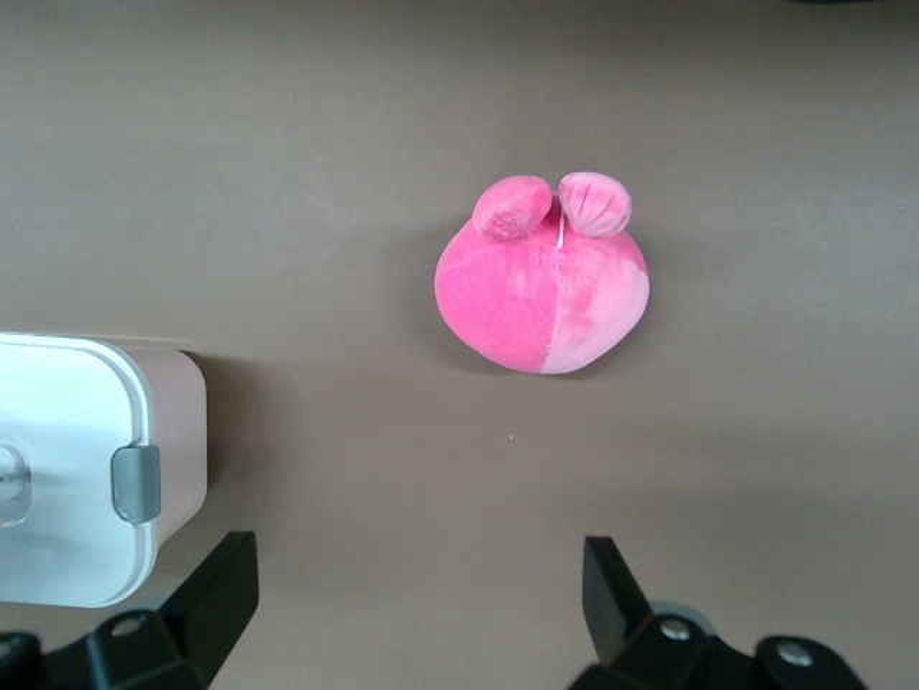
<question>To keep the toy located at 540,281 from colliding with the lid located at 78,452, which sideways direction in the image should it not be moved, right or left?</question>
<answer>Left.</answer>
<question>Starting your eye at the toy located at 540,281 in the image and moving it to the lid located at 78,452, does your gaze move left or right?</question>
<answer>Left.</answer>
